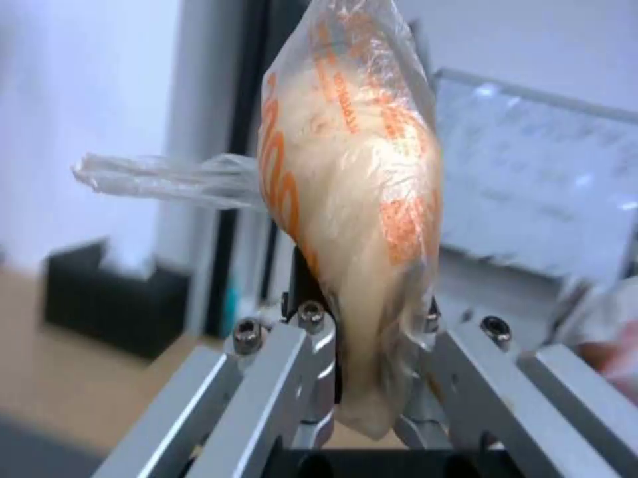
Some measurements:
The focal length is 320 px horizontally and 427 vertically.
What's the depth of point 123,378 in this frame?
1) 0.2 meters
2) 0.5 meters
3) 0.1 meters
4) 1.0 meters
2

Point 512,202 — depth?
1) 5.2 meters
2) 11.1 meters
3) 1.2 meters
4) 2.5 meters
4

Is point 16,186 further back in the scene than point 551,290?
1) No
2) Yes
1

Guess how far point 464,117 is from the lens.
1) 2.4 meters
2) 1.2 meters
1

